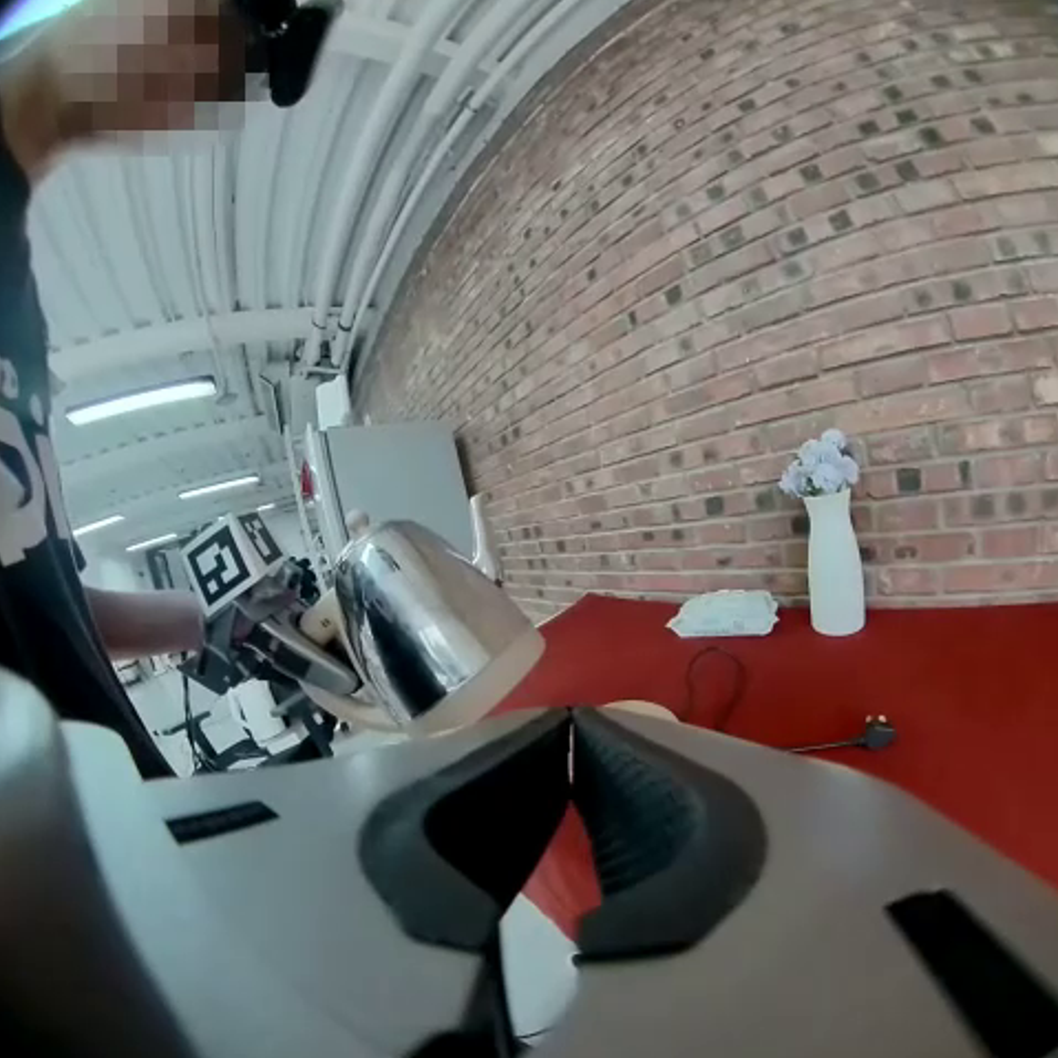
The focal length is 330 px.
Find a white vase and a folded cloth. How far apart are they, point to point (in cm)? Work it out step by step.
White vase: at (833, 564), depth ≈ 46.3 cm
Folded cloth: at (723, 615), depth ≈ 59.6 cm
Offset across the image ≈ 17.4 cm
Depth offset = 59.6 − 46.3 = 13.3 cm
Straight-line distance = √(offset across the image² + depth offset²) = √(17.4² + 13.3²) = 21.9 cm
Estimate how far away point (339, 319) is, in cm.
169.3
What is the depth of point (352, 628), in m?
0.249
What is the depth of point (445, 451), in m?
1.332
